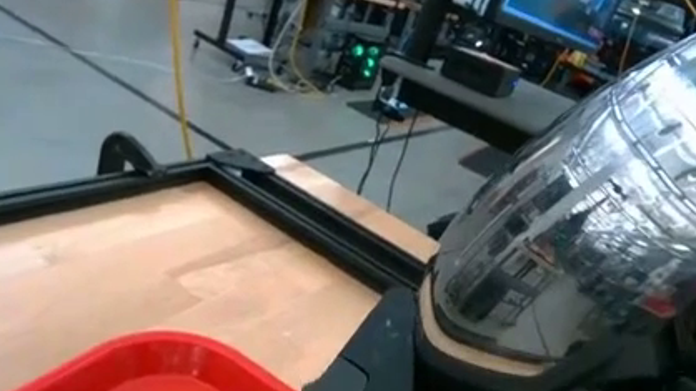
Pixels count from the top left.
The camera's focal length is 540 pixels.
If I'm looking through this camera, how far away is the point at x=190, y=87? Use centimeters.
378.0 cm

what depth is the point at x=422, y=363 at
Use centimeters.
7.8 cm

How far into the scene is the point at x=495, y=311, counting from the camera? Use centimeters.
7.4 cm

